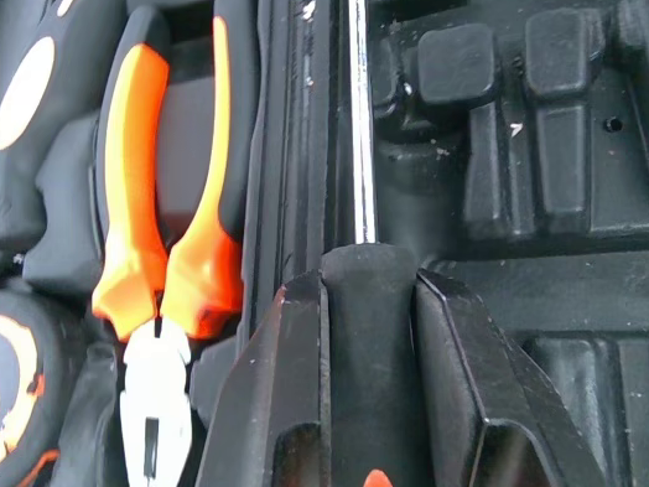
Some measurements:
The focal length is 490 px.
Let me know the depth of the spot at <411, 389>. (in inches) 3.3in
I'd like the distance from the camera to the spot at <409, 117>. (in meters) 0.116m
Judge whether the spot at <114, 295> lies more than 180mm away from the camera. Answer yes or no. No
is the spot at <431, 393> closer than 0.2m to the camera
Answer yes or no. Yes
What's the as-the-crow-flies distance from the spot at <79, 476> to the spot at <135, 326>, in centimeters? 3.9cm
